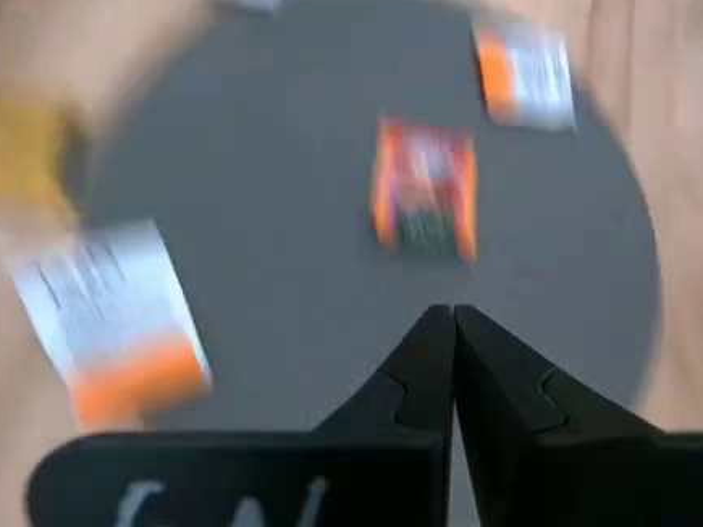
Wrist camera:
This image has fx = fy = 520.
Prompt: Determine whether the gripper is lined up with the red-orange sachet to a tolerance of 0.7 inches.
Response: Nope

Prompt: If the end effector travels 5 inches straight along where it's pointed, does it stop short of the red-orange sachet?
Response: Yep

